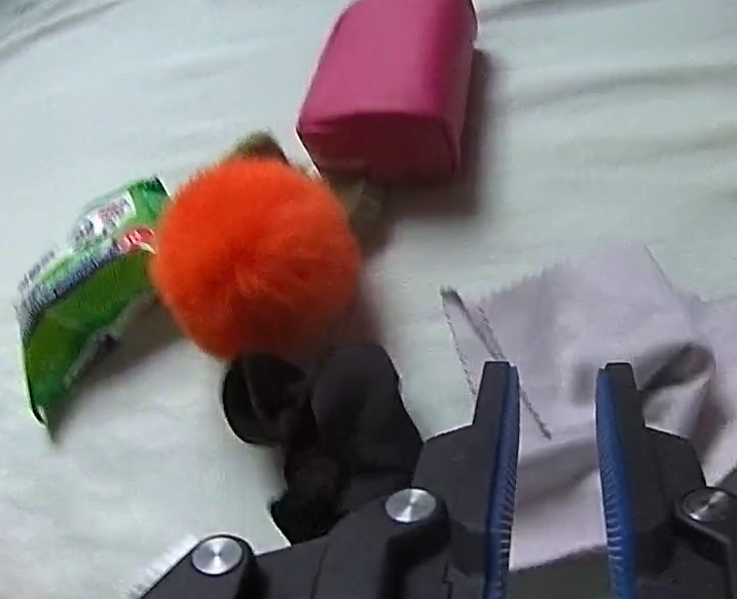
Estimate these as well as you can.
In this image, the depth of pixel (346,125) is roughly 24.5 centimetres.
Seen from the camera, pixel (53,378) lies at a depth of 26.3 centimetres.
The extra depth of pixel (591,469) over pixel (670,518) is 10.5 centimetres.
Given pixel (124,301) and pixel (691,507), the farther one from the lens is pixel (124,301).
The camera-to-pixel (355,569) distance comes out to 7.1 centimetres.
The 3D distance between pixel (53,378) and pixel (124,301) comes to 5.2 centimetres.
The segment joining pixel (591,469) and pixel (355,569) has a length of 12.6 centimetres.
